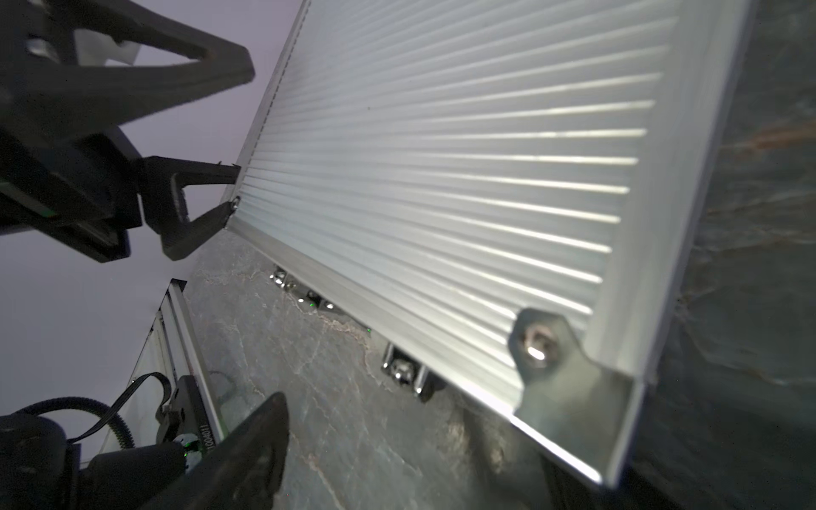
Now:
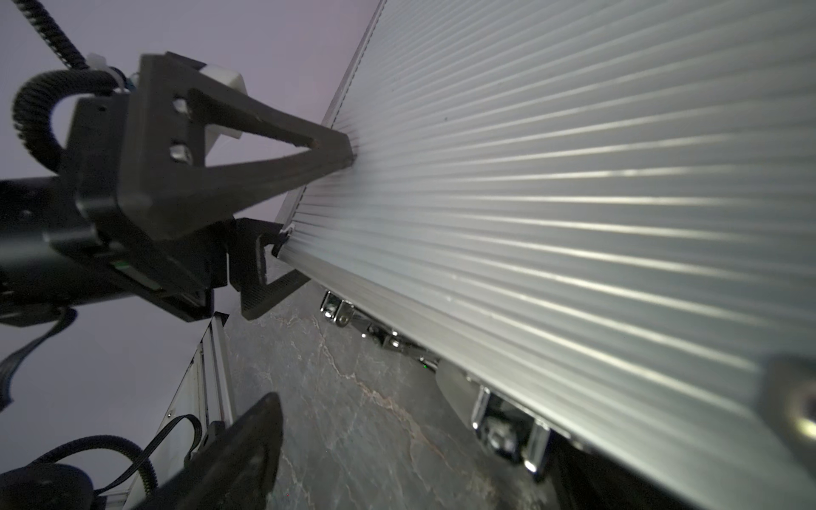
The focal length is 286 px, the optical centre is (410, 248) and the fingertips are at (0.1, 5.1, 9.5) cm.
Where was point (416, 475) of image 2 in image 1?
[370, 376]
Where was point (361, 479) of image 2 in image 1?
[325, 389]
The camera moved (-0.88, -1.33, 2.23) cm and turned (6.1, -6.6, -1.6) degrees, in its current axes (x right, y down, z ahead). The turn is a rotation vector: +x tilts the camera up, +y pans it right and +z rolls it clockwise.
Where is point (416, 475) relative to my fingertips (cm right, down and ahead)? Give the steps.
In image 1: (370, 376)
Lens distortion: small
Corrected for the turn = (370, 376) rotated by (-6.1, 6.6, 1.6) degrees = (398, 412)
Parallax in y = 412 - 475 = -63 px
Pixels from centre = 412 - 248 = 164 px
Depth = (focal length × move down - pixels from centre × move ahead) / parallax = (286 × (-1.33) - 164 × 2.23) / (-63) = (-380.38 - 365.72) / (-63) = -746.1 / (-63) = 11.8 cm
Right of the camera ≈ 0.3 cm
Down from the camera ≈ 8.8 cm
Offset = (right, down, depth) - fingertips = (0.3, 8.8, 11.8) - (0.1, 5.1, 9.5) = (0.2, 3.7, 2.3) cm
Between the fingers? no
